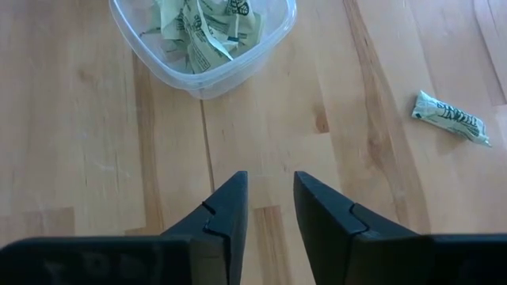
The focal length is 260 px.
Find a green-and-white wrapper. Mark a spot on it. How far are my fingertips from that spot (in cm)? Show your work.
Where the fingertips would meet: at (276, 186), depth ≈ 10.9 cm
Green-and-white wrapper: at (433, 111), depth ≈ 18.0 cm
Ahead = object depth - fingertip depth = 18.0 - 10.9 = 7.1 cm
Right of the fingertips ≈ 11.8 cm
Down from the fingertips ≈ -4.1 cm
Straight-line distance = sqrt(ahead^2 + right^2 + down^2) = sqrt(7.1^2 + 11.8^2 + (-4.1)^2) = 14.4 cm
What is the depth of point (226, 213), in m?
0.07
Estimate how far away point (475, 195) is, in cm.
18.3
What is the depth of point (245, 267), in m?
0.16
